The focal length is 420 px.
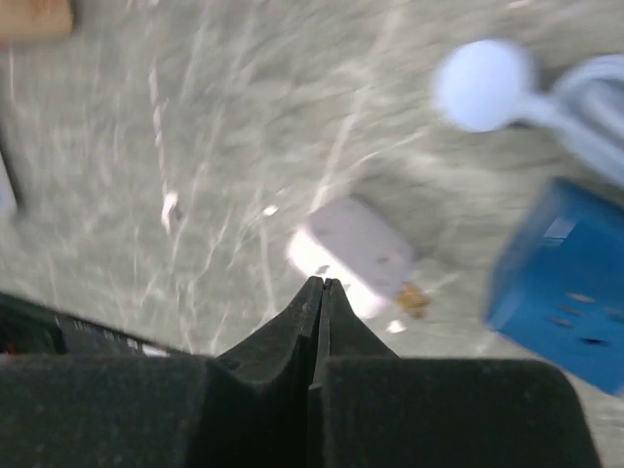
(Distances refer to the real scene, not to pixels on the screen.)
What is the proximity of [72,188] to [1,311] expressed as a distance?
0.629ft

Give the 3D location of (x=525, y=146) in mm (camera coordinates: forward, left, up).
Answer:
(195, -102, 42)

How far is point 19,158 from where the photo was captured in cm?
35.8

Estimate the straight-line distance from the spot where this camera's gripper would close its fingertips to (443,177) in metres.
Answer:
0.10

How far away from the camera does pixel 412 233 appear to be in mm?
234

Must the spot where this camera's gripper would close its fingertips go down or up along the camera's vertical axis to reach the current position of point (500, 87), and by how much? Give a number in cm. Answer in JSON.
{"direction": "up", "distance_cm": 7.6}

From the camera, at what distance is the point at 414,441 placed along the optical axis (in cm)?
2.9

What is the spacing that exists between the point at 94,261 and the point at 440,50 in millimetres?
313

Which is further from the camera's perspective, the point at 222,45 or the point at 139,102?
the point at 139,102

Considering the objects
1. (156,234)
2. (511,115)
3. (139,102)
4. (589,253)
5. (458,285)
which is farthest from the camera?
(156,234)

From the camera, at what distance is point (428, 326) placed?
248mm

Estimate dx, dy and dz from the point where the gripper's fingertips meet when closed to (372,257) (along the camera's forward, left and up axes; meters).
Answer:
(0.055, -0.025, 0.006)

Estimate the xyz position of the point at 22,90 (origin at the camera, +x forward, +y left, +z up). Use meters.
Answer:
(0.330, 0.217, 0.108)

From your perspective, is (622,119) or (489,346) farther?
(489,346)

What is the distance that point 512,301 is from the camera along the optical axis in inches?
6.37

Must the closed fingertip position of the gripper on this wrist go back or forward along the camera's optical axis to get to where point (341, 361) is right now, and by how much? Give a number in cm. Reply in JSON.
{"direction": "back", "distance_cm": 11.6}

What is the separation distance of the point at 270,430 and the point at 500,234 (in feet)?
0.63

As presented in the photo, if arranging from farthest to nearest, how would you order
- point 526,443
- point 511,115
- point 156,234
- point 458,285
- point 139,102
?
point 156,234
point 139,102
point 458,285
point 511,115
point 526,443

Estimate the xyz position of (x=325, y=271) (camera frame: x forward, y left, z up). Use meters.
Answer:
(0.189, -0.006, -0.017)

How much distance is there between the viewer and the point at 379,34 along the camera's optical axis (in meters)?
0.21

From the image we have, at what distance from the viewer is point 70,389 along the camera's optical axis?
33 millimetres

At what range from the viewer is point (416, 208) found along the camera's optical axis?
228mm

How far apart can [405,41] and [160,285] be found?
0.25 m

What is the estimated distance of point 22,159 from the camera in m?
0.36

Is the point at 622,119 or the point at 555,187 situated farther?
the point at 555,187

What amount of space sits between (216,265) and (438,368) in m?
0.28

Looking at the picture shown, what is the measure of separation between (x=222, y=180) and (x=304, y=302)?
180 mm
